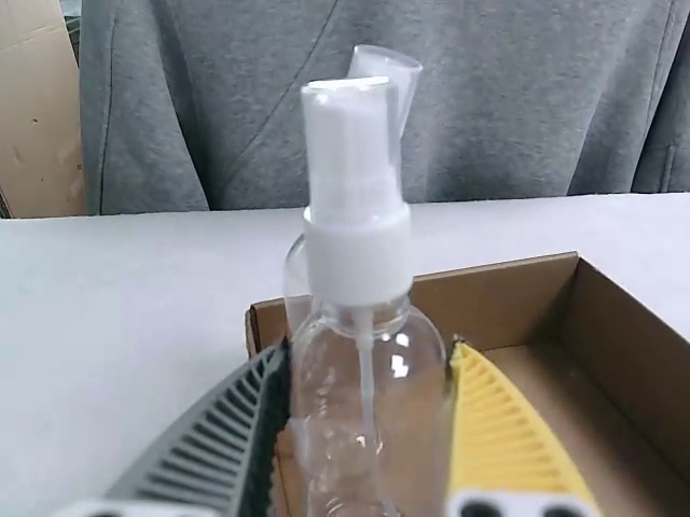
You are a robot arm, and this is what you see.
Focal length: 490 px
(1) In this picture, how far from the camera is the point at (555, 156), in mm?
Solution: 444 mm.
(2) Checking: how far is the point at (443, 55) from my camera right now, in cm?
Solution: 38.2 cm.
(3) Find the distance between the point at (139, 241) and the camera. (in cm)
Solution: 38.2 cm.
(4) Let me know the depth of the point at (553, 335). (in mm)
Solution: 288 mm.
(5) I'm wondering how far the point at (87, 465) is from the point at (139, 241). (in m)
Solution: 0.195 m.
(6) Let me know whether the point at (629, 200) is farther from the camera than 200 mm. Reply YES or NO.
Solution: YES.
